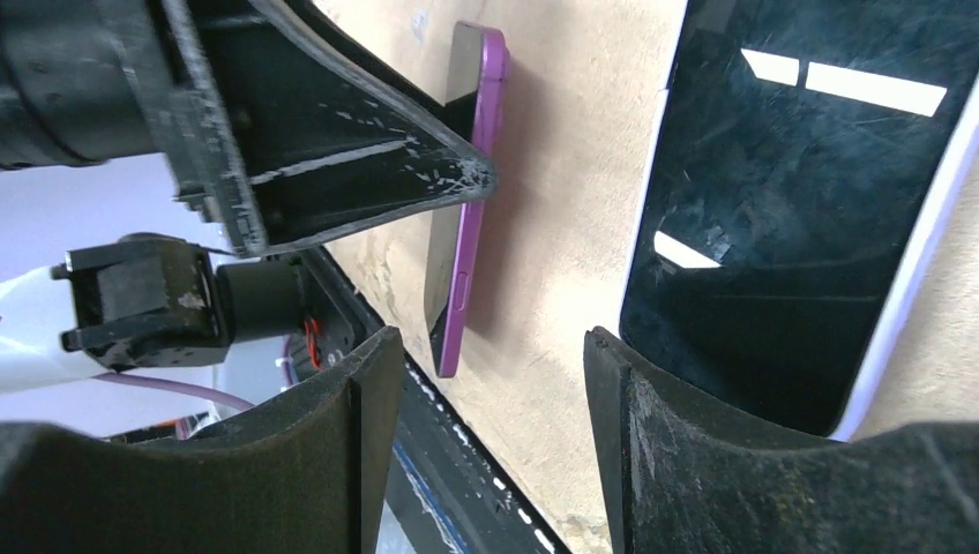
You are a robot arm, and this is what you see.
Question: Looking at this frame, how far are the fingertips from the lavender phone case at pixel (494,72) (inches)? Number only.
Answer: 3.4

